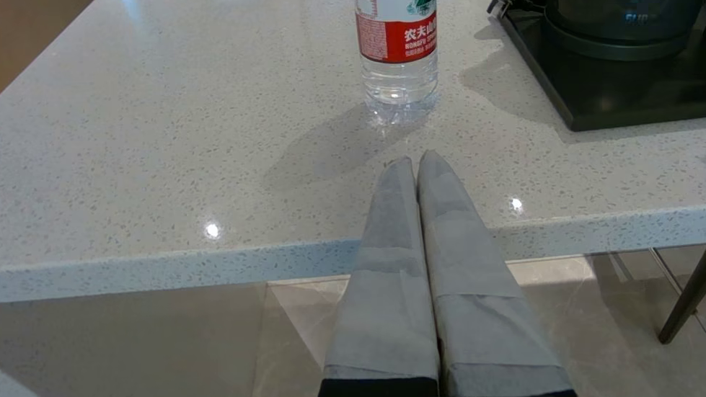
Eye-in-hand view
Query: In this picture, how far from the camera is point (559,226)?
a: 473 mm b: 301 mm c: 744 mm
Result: b
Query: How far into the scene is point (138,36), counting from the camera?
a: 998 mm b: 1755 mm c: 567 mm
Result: c
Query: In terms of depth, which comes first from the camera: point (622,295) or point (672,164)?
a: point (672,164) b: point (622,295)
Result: a
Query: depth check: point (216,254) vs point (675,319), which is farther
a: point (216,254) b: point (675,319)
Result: b
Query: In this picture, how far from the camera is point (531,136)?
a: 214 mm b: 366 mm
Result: b
